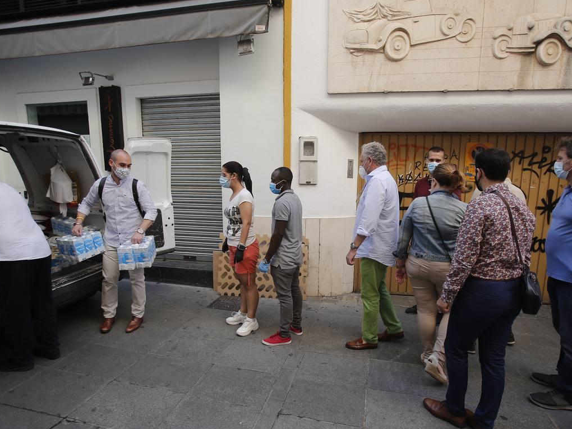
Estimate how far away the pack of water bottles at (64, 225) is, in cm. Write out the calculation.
Endpoints: (50, 219), (75, 219)
True size ~ 30.5 cm
Size in pixels = 75 - 50 = 25 px
Focal length ~ 370 px
Distance from the camera = focal length * true size / size in pixels = 370 * 30.5 / 25 = 451.4 cm
